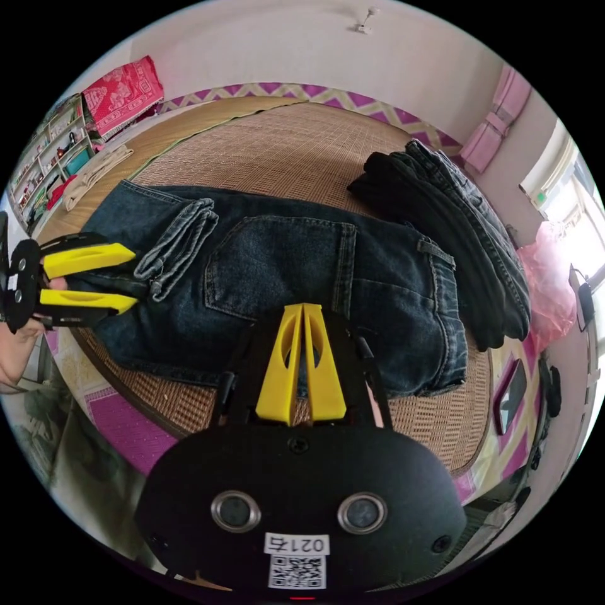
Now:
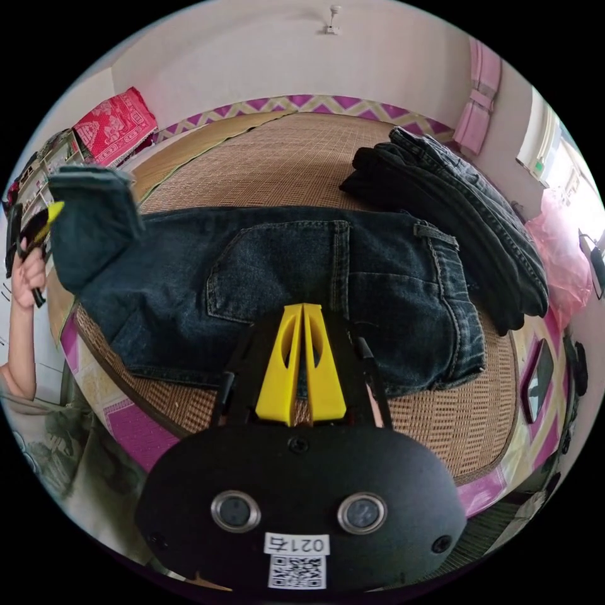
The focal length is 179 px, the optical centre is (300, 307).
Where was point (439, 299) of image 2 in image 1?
[433, 314]
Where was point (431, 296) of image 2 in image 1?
[426, 311]
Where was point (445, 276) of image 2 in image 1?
[441, 293]
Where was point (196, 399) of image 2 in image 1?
[187, 393]
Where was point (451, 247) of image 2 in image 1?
[449, 267]
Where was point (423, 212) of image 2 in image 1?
[427, 227]
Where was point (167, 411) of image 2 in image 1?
[155, 403]
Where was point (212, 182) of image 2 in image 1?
[214, 161]
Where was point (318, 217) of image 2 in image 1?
[326, 216]
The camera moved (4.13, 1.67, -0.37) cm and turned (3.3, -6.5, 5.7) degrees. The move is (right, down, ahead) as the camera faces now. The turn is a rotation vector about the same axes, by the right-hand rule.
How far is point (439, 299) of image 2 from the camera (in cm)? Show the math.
Match in image 1: (433, 314)
Lens distortion: too large to triangulate
Depth by eye ~ 25.8 cm
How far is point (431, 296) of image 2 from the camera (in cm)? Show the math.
Match in image 1: (426, 311)
Lens distortion: too large to triangulate
Depth by eye ~ 26.3 cm
